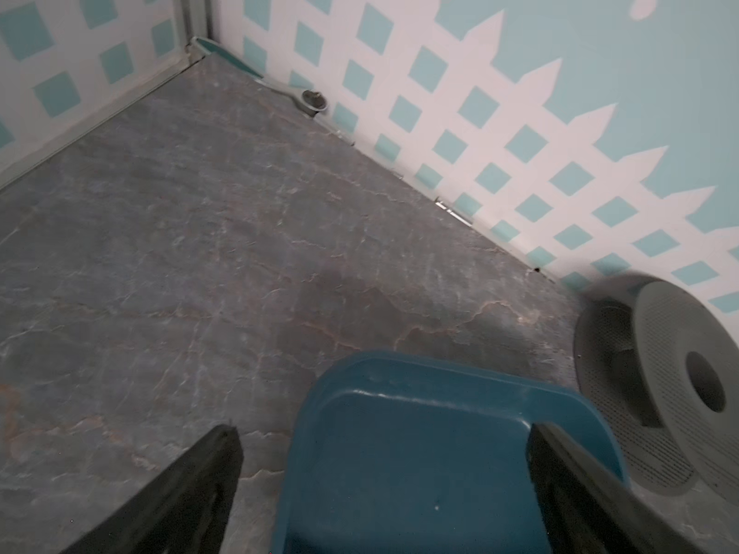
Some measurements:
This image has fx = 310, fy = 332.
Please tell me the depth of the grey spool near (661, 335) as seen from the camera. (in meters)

About 0.301 meters

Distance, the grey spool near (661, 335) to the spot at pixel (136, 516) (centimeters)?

About 41.2 centimeters

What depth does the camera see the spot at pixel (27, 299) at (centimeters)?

About 19.9 centimeters

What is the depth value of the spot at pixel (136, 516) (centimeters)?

About 6.4 centimeters

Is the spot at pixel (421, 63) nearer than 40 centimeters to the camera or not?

Yes

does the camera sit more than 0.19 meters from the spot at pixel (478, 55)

Yes

